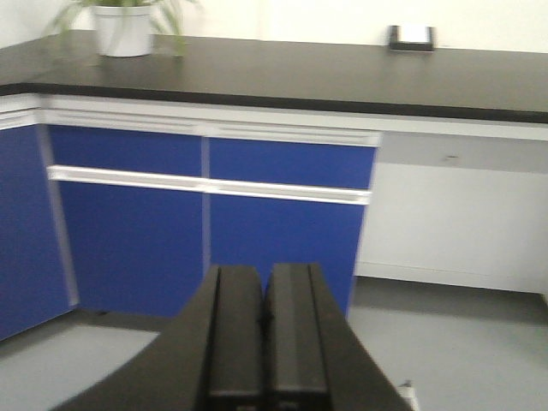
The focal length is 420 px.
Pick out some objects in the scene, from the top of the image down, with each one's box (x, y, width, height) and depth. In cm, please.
- small white object: [93, 6, 59, 51], 116.8 cm
- small white object: [399, 24, 31, 19], 137.6 cm
- blue cabinet: [0, 126, 70, 213], 112.2 cm
- blue cabinet: [48, 126, 153, 50], 100.4 cm
- blue cabinet: [210, 139, 166, 49], 97.6 cm
- blue cabinet: [61, 182, 142, 134], 112.5 cm
- blue cabinet: [211, 195, 153, 116], 106.0 cm

